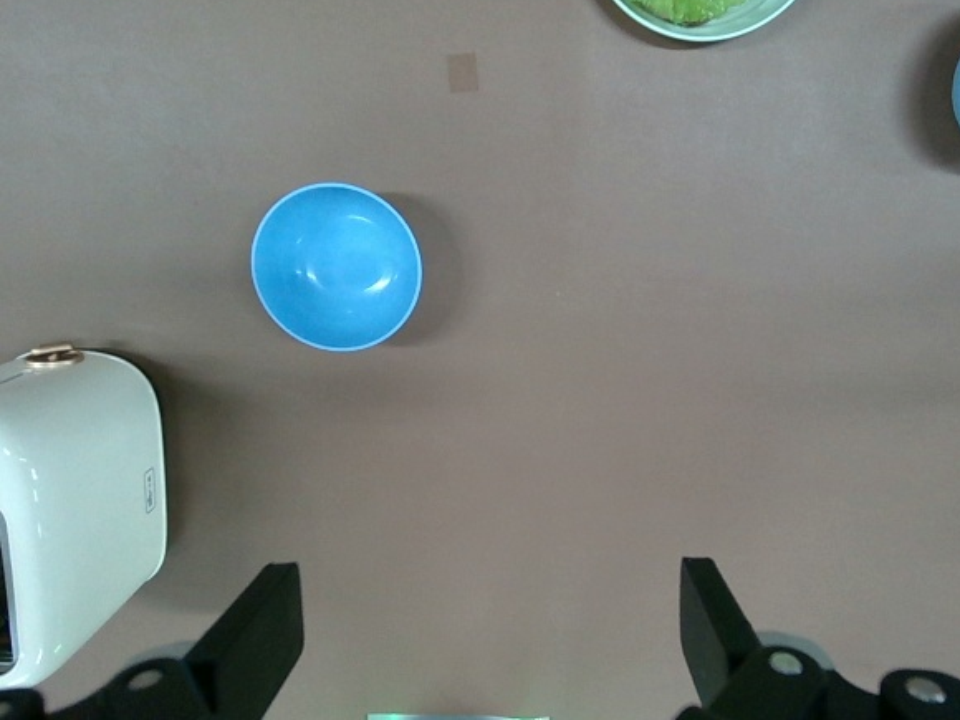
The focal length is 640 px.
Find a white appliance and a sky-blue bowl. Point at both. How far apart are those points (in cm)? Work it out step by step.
White appliance: pixel (83, 475), depth ≈ 48.1 cm
Sky-blue bowl: pixel (336, 264), depth ≈ 55.1 cm
Gap in the image plane ≈ 23.9 cm
Depth gap = 55.1 - 48.1 = 7.0 cm
Total distance = sqrt(gap in the image plane^2 + depth gap^2) = sqrt(23.9^2 + 7.0^2) = 24.9 cm
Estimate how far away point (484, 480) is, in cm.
61.1
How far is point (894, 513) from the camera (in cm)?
62.8
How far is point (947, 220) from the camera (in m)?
0.563
